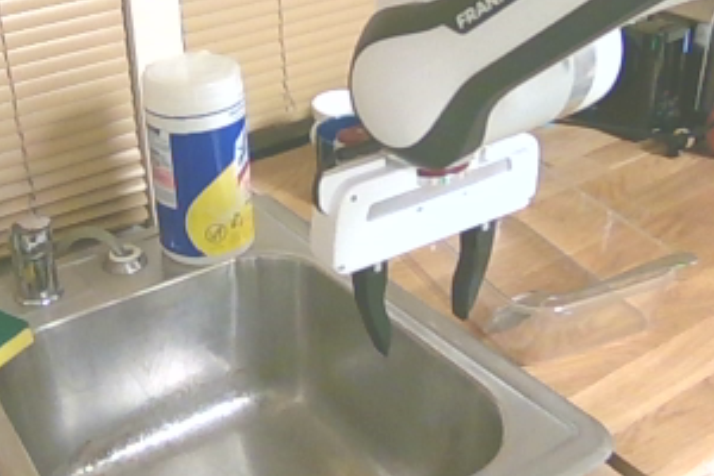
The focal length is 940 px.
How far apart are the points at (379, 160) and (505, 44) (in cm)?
22.3
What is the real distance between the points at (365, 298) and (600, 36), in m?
0.345
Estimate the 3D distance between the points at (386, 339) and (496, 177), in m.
0.155
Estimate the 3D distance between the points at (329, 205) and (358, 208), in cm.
2.1
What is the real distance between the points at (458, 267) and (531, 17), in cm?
36.6
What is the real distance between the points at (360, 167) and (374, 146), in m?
0.019
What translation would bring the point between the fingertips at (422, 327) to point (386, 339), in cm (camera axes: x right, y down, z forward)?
-3.5, 0.3, -3.2
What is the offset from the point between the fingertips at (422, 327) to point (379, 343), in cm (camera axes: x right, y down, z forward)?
-4.0, 0.7, -2.8
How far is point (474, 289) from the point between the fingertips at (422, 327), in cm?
5.4
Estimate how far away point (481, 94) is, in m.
0.501
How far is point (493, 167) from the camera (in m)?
0.734
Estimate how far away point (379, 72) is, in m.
0.543
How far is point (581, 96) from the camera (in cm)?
57.4
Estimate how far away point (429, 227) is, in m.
0.720
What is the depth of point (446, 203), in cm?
72.0
